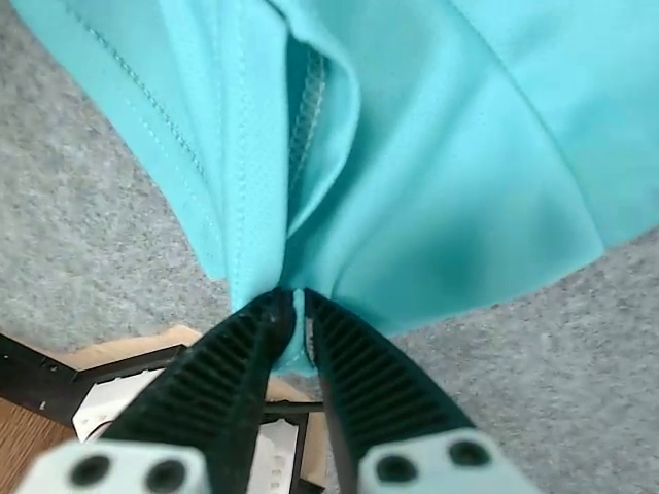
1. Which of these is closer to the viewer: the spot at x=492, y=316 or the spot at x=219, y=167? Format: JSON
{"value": "spot at x=219, y=167"}
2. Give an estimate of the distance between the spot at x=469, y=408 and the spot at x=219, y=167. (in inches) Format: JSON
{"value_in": 5.6}
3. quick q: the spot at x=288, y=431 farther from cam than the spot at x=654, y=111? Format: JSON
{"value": true}
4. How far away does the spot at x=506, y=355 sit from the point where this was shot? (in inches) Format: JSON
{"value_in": 7.0}
